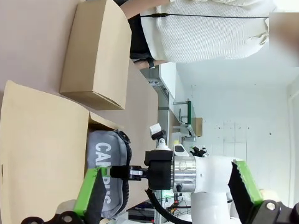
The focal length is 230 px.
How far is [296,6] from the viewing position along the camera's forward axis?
2.31 metres

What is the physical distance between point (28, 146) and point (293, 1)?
321.2 centimetres

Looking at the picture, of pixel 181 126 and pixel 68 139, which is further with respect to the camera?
pixel 181 126

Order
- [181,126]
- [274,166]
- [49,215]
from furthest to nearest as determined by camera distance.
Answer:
1. [274,166]
2. [181,126]
3. [49,215]

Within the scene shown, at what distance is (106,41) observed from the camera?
0.48 m

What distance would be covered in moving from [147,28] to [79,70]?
0.47 metres

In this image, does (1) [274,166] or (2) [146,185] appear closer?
(2) [146,185]

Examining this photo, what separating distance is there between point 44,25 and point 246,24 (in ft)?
2.24

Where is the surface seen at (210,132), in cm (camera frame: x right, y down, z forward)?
(99.2, 32.8, 355.8)

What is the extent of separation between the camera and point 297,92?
285.4 centimetres

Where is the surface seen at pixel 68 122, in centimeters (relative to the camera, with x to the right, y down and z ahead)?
(-13.6, 1.7, 36.2)

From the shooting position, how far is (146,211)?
219.9 cm

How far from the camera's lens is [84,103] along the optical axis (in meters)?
0.56

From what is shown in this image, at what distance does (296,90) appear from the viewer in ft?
9.54

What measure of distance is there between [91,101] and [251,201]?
18.99 inches

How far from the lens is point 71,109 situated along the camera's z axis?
1.215ft

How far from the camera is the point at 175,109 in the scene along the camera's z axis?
8.107 ft

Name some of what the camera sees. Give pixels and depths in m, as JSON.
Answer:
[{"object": "pouch", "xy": [100, 140], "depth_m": 0.521}]
